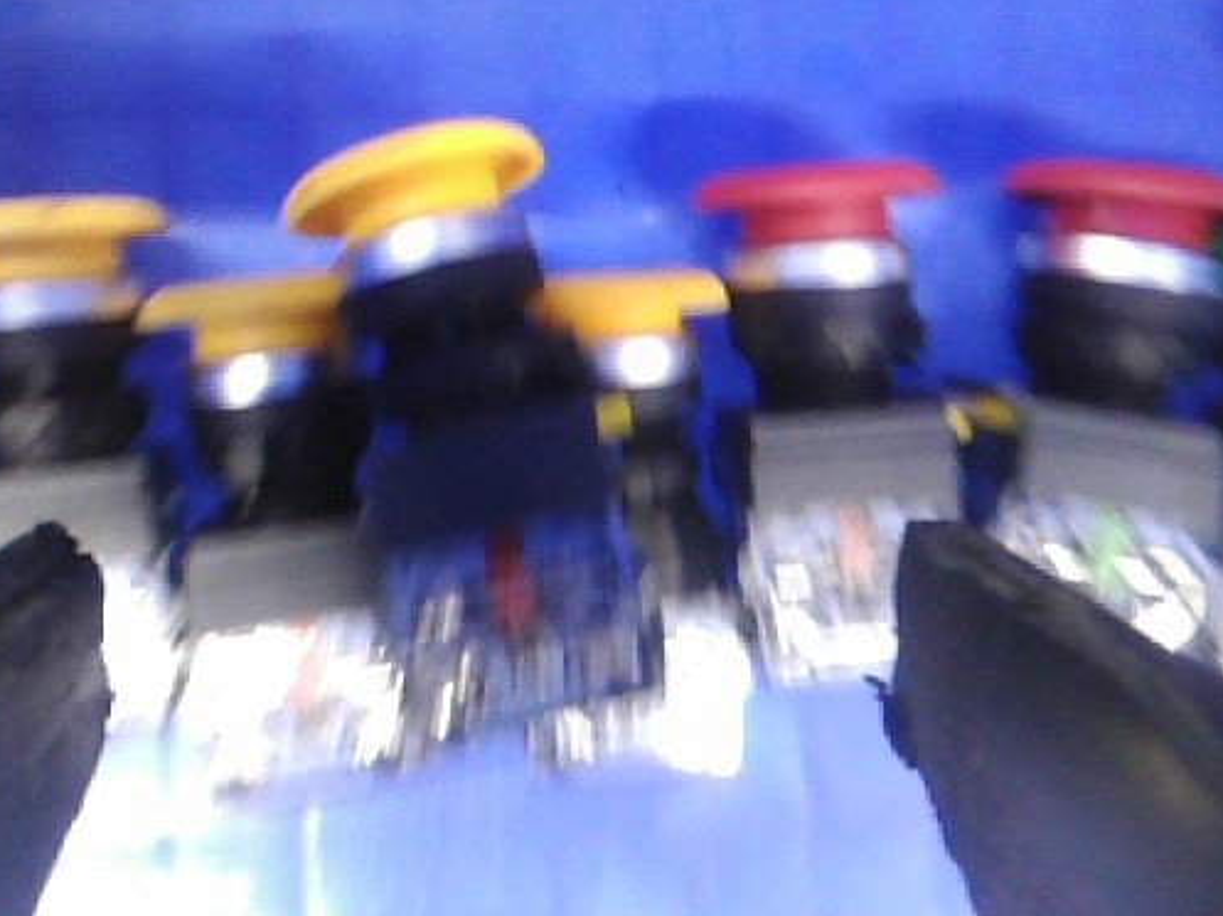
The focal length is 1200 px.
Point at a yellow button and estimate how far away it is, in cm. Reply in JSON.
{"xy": [449, 166], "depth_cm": 16.4}
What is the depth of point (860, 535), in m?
0.187
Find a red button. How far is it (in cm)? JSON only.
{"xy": [815, 200], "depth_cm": 18.5}
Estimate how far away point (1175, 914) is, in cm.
7.1
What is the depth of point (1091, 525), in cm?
18.7
